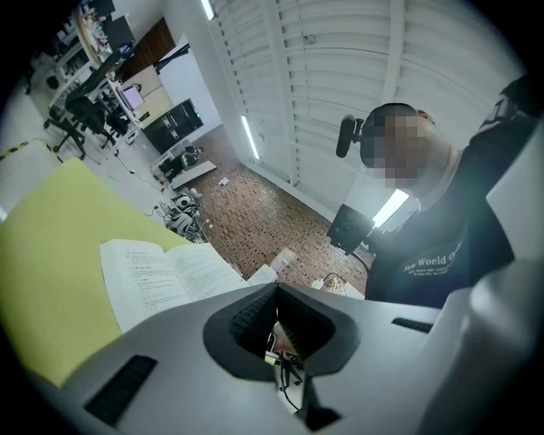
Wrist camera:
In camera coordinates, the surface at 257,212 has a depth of 3.244m.
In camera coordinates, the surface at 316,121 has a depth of 1.774m.
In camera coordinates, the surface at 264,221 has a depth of 3.088m.
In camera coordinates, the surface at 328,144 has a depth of 1.971m.
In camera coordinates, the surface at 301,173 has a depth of 3.160m.
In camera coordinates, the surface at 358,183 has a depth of 1.879m.
